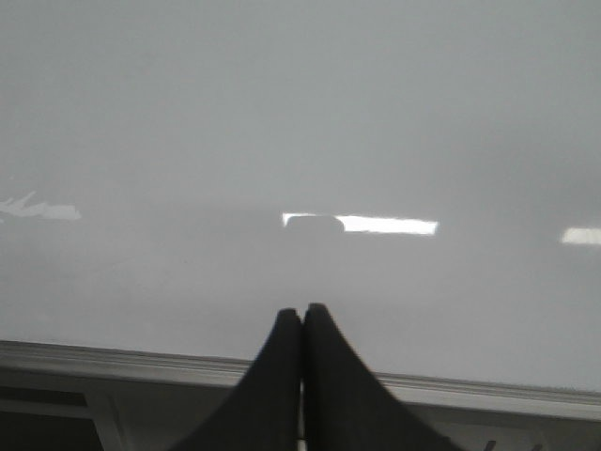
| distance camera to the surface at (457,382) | 0.308m |
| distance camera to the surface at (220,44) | 0.307m |
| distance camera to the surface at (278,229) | 0.309m |
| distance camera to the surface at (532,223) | 0.303m |
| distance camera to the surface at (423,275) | 0.306m |
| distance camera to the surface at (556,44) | 0.297m |
